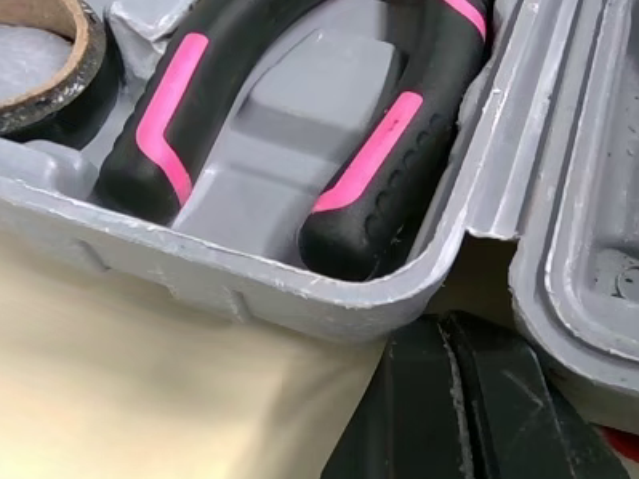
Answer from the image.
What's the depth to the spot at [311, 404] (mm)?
Approximately 92 mm.
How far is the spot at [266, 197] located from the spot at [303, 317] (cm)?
Approximately 2.8 cm.
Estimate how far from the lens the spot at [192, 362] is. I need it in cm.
Approximately 9.9 cm.
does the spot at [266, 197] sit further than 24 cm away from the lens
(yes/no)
No.
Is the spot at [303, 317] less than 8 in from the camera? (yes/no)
Yes.
